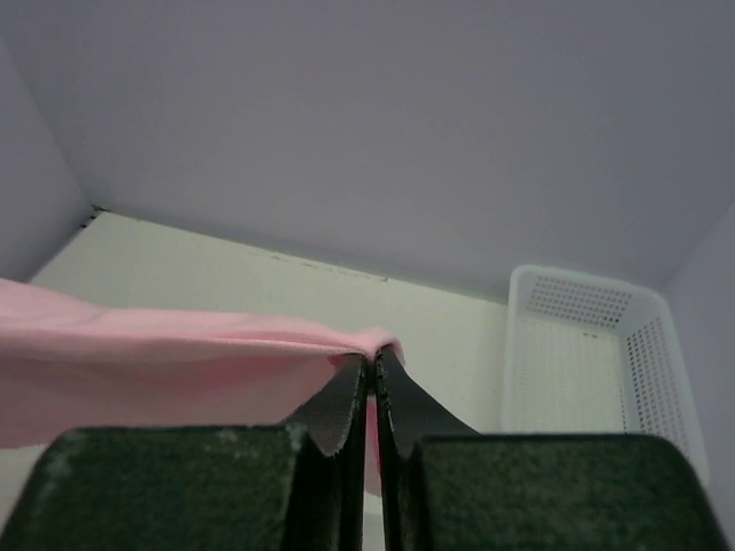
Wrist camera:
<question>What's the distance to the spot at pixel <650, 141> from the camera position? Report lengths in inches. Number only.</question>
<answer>24.0</answer>
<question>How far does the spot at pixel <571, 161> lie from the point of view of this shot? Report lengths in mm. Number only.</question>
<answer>656</answer>
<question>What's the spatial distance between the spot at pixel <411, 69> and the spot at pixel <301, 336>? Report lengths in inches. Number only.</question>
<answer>22.4</answer>
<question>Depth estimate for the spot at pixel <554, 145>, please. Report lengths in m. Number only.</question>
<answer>0.645</answer>
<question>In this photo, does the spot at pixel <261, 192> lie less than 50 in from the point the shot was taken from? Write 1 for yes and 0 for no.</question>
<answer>1</answer>
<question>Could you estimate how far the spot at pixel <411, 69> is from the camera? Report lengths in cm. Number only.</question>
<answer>61.7</answer>
